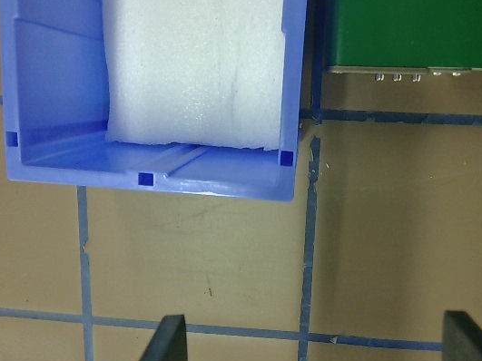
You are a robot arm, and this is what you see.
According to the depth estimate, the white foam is 0.381 m from the camera.
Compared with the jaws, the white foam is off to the left.
